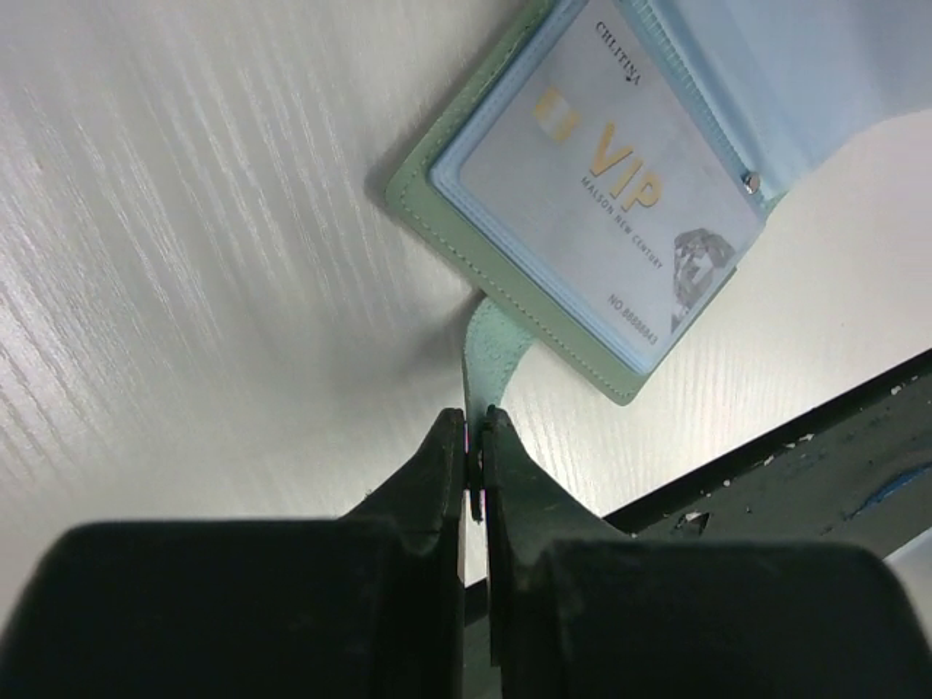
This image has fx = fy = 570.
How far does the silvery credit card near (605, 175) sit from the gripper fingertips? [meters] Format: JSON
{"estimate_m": 0.072}

